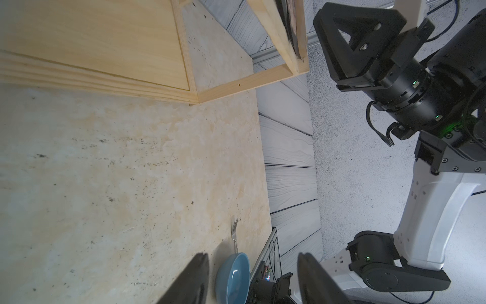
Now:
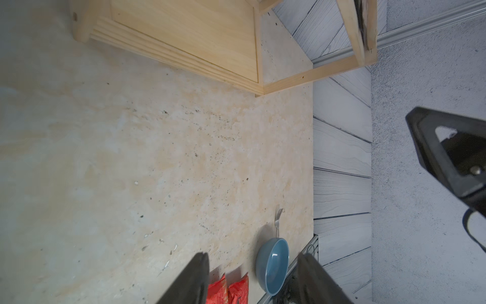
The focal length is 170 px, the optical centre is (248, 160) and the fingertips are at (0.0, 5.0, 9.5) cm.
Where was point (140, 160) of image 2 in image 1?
[3, 242]
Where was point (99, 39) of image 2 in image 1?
out of view
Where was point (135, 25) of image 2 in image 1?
out of view
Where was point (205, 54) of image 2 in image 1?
[102, 63]
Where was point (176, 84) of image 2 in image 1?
[57, 111]
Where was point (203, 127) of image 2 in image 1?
[117, 160]
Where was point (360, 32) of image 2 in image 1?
[290, 42]
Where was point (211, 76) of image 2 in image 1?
[117, 92]
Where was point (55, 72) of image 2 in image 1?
out of view
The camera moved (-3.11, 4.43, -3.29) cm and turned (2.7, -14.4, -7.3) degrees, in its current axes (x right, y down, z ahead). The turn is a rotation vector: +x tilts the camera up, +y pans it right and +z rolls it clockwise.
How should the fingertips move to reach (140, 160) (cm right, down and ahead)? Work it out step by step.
Match in image 1: (3, 242)
Lens distortion: small
Without the rotation = (3, 242) rotated by (-2.7, 14.4, 7.3) degrees = (92, 208)
Shift in x = 92 − 140 = -48 px
Pixels from centre = 92 − 248 = -156 px
Depth = (focal length × move right − pixels from centre × move ahead) ÷ shift = (170 × (-3.11) − (-156) × (-3.29)) ÷ (-48) = (-528.7 − 513.24) ÷ (-48) = -1041.94 ÷ (-48) = 21.7 cm
Right of the camera ≈ -13.9 cm
Down from the camera ≈ -0.1 cm
From the fingertips = (right, down, depth) − fingertips = (-13.9, -0.1, 21.7) − (0.0, 5.0, 9.5) = (-13.9, -5.1, 12.2) cm
Between the fingers? no
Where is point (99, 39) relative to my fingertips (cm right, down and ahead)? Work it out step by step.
Match in image 1: out of view, so can't triangulate
Depth ≈ 16.6 cm
Right of the camera ≈ -14.5 cm
Down from the camera ≈ -11.1 cm
From the fingertips = (right, down, depth) − fingertips = (-14.5, -11.1, 16.6) − (0.0, 5.0, 9.5) = (-14.5, -16.1, 7.1) cm
Between the fingers? no
